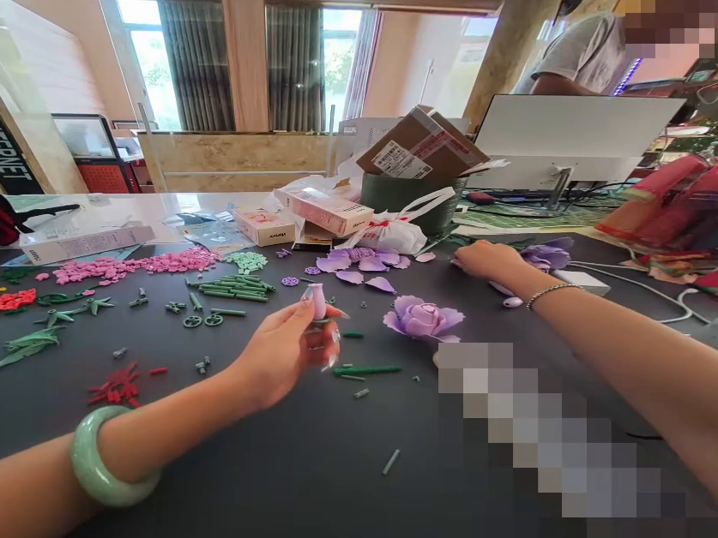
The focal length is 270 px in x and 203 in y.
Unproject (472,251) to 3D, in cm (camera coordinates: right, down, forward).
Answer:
(17.0, -3.8, 47.7)

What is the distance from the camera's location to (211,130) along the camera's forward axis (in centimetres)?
206.0

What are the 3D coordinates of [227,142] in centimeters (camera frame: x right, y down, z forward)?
(-110.7, -145.3, 207.0)

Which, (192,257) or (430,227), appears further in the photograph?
(430,227)

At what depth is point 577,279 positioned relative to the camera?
20.91 inches

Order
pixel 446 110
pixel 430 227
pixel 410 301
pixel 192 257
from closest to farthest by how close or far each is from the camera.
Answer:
pixel 410 301, pixel 192 257, pixel 430 227, pixel 446 110

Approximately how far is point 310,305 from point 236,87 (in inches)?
106.43

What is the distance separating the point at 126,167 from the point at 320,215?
381.7 cm

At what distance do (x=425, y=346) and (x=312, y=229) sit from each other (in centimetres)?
42.0

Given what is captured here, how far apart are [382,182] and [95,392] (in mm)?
743

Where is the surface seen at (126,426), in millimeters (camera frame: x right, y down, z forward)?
(-146, 135, 148)

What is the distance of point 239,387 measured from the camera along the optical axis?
0.610 feet

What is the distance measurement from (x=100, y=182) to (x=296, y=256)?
12.480 feet

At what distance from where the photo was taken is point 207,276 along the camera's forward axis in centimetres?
42.4

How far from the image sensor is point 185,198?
666.4 cm

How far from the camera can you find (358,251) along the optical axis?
1.749ft

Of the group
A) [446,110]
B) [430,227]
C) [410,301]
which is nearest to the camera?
[410,301]

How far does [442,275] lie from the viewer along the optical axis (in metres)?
0.53

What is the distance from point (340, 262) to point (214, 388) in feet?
1.17

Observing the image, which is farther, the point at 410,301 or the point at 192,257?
the point at 192,257

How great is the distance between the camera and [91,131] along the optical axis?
2.26m

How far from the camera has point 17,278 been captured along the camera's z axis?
1.134 feet
